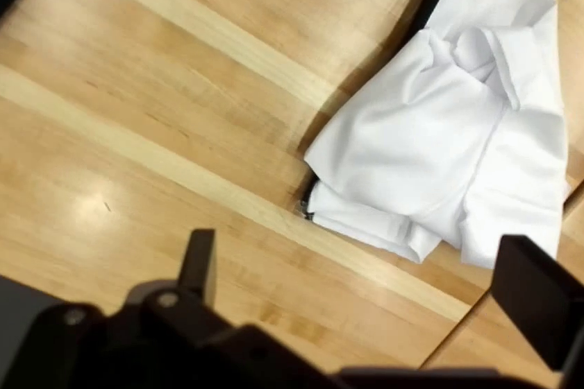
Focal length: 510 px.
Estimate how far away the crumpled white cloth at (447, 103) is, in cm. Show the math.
Physical size ≈ 19.3 cm
Opposite edges: (353, 95), (564, 113)
Size in the image = √((564 - 353)² + (113 - 95)²) = 212 px
Distance = focal length · physical size / size in the image = 510 · 19.3 / 212 = 46.4 cm
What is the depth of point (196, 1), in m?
0.432
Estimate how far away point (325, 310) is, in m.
0.585
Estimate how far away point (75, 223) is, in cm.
50.2
